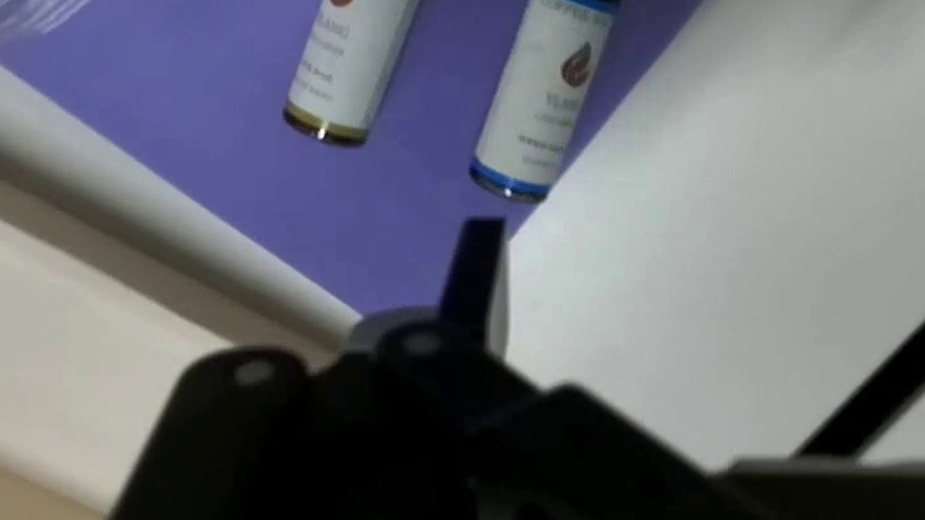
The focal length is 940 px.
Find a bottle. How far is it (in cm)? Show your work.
Location: (552, 63)
Opposite edges: (514, 44), (593, 72)
Apparent size = sqrt((593 - 514)^2 + (72 - 44)^2) = 84 px
True size: about 2.2 cm
Depth = focal length * true size / apparent size = 940 * 2.2 / 84 = 24.6 cm
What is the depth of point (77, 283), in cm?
26.0
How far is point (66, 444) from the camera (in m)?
0.291
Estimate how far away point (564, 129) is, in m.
0.256
